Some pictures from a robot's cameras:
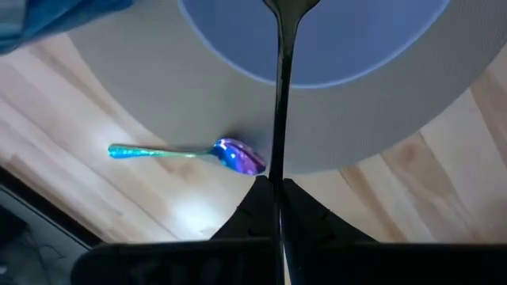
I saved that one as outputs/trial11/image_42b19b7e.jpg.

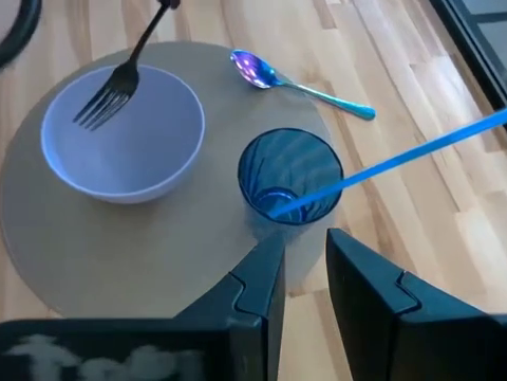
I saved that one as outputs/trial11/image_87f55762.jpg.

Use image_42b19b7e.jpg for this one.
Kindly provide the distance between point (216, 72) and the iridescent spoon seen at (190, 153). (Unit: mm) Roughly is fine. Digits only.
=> 103
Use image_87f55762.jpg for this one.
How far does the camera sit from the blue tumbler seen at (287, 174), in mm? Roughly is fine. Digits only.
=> 354
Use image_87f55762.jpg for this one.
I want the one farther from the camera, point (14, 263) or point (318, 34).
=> point (318, 34)
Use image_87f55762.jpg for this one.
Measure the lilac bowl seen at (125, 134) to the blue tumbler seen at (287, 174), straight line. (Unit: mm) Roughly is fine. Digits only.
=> 185
